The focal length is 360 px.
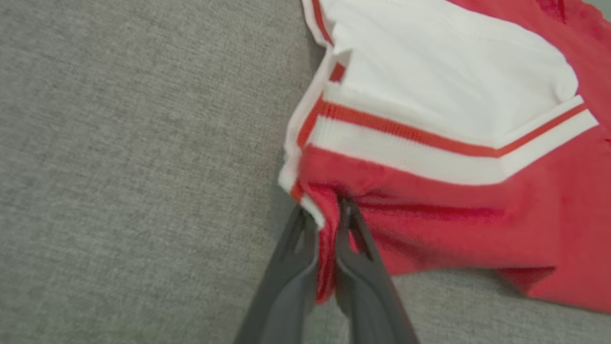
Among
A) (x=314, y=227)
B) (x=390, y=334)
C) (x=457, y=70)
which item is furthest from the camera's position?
(x=457, y=70)

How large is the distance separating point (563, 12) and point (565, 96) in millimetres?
131

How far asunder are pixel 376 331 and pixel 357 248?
26 millimetres

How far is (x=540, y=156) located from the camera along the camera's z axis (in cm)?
15.2

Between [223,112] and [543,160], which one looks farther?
[543,160]

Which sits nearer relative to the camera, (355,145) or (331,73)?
(355,145)

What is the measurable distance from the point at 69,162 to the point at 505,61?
0.19 meters

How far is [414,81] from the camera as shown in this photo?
0.14 m

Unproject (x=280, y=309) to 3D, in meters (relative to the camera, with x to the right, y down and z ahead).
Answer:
(-0.005, 0.026, 0.065)

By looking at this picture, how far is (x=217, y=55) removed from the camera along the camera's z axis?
13.1 cm

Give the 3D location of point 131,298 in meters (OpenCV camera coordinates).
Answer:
(-0.045, 0.033, 0.091)

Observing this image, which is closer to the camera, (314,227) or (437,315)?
(314,227)

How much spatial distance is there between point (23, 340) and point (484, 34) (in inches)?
8.48

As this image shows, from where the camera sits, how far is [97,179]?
3.94 inches

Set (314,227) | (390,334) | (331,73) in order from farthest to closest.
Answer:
(331,73) → (314,227) → (390,334)

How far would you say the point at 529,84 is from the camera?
169 millimetres

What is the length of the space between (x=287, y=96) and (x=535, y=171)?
0.11 meters

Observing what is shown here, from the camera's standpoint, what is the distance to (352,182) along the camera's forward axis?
106mm

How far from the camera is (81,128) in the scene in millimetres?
105

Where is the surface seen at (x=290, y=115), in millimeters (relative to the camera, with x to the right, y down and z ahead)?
(-5, -20, 129)

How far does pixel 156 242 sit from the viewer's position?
0.10 m

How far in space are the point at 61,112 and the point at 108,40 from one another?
0.03 metres

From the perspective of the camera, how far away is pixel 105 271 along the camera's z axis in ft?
0.30
